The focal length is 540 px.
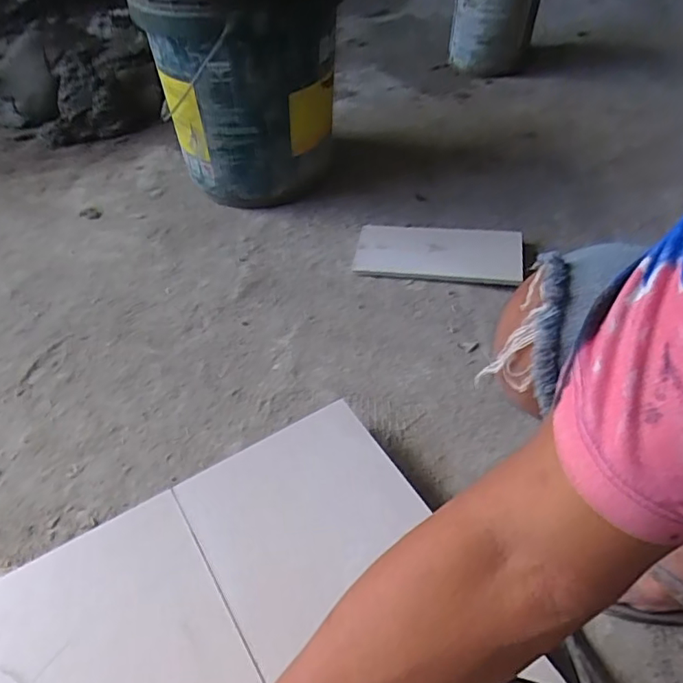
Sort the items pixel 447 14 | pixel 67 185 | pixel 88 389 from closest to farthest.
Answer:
pixel 88 389, pixel 67 185, pixel 447 14

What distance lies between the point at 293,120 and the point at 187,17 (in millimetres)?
199

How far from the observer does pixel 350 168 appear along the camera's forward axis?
0.94 m

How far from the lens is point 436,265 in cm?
81.4

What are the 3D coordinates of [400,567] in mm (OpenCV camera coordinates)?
(32, 127, 299)

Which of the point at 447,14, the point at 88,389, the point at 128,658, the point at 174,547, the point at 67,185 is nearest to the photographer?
the point at 128,658

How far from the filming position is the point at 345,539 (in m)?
0.52

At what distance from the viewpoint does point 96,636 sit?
0.45 meters

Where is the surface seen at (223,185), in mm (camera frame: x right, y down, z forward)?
(-193, -250, 882)

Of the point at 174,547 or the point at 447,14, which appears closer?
the point at 174,547

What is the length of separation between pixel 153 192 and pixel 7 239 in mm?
254

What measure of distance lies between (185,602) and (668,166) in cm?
97.6

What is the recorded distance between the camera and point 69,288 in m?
0.79

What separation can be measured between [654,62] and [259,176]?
2.777ft

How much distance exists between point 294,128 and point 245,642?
0.70 m

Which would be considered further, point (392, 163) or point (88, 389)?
point (392, 163)

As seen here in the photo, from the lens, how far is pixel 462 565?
0.931 feet

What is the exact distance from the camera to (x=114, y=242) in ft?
2.83

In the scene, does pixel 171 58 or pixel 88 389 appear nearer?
pixel 88 389

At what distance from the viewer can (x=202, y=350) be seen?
0.72 metres

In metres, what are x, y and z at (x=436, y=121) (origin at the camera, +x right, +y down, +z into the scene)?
(0.172, -0.409, 1.080)

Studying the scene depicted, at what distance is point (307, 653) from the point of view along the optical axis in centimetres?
31.9

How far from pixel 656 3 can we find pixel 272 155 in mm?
1009
